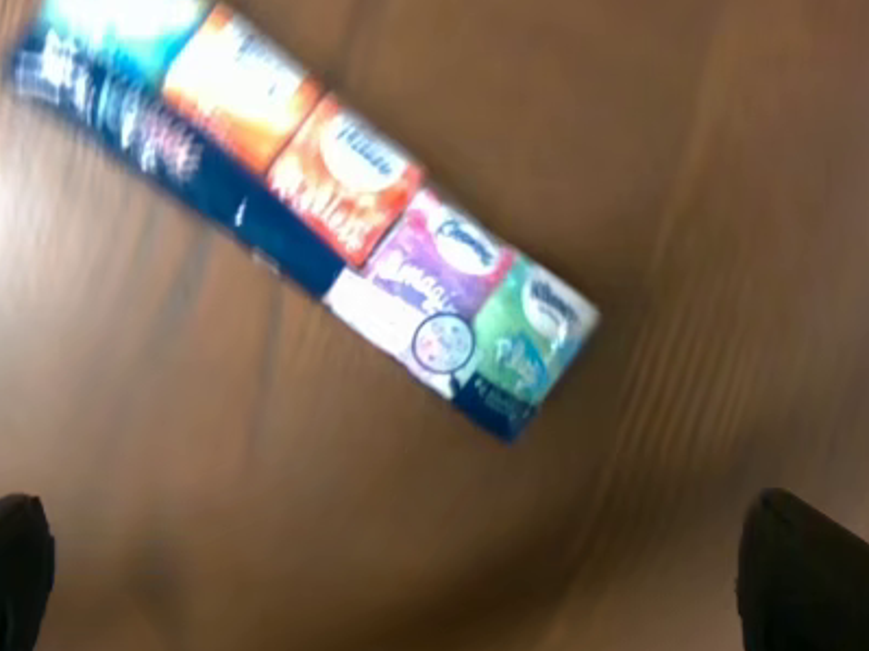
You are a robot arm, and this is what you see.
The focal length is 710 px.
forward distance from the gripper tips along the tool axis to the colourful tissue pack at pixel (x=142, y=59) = 8.4 in
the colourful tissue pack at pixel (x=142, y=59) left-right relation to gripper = left
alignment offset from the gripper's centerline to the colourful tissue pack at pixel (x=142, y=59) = left 3.0 in, up 1.2 in
